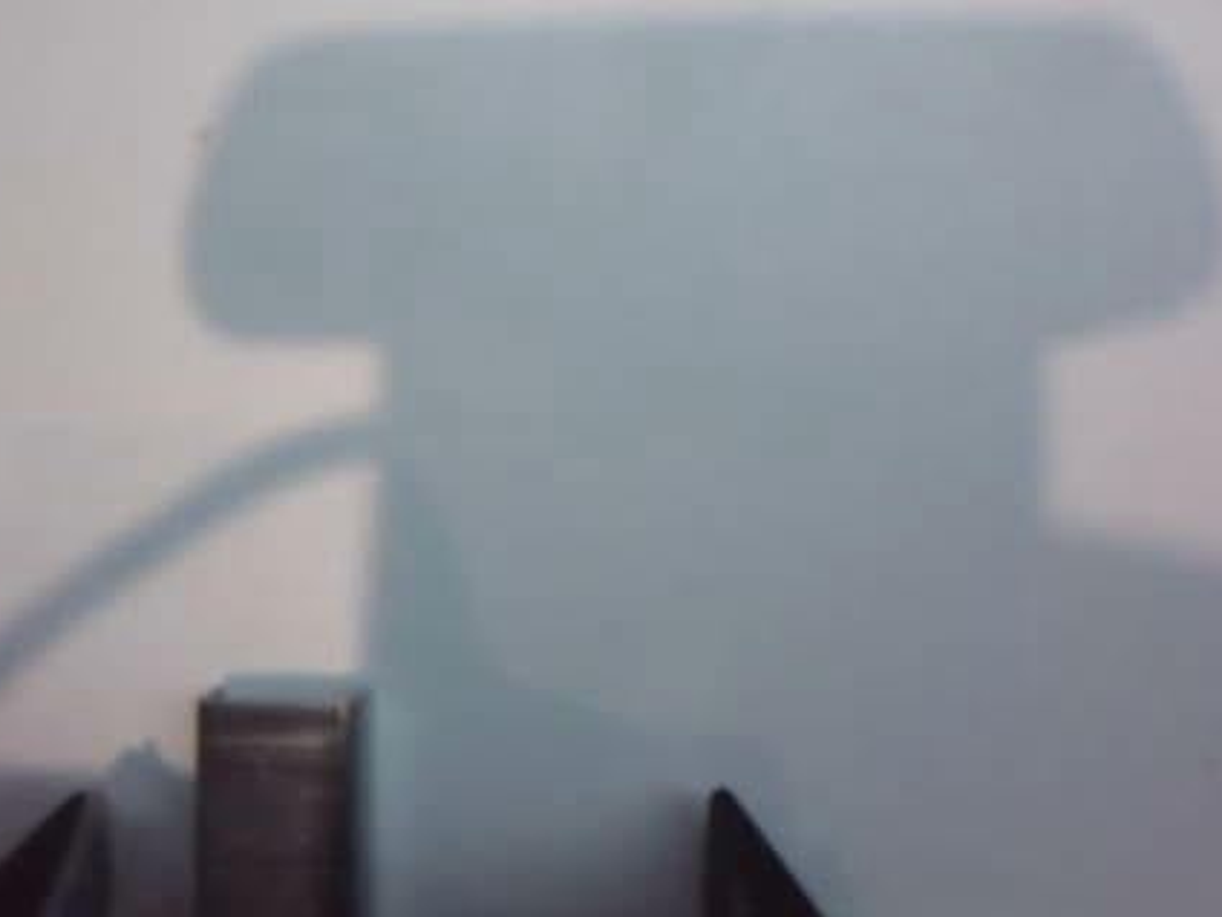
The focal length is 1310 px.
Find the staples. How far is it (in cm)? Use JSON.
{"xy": [278, 857], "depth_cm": 9.6}
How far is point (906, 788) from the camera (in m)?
0.099
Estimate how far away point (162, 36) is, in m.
0.106
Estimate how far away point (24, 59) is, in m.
0.107
